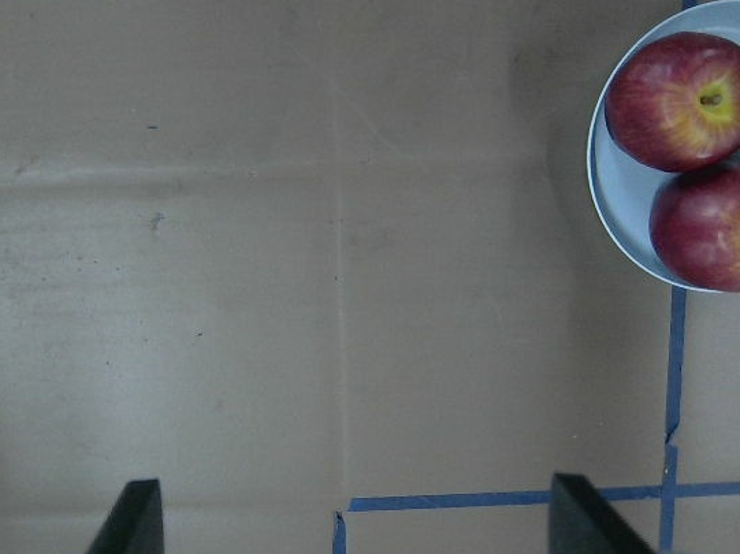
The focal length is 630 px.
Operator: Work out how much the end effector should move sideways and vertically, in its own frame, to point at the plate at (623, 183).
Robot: Move 19.3 cm to the right and 8.6 cm up.
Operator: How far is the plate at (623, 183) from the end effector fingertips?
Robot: Something like 33.3 cm.
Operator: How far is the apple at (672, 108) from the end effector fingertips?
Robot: Something like 30.1 cm.
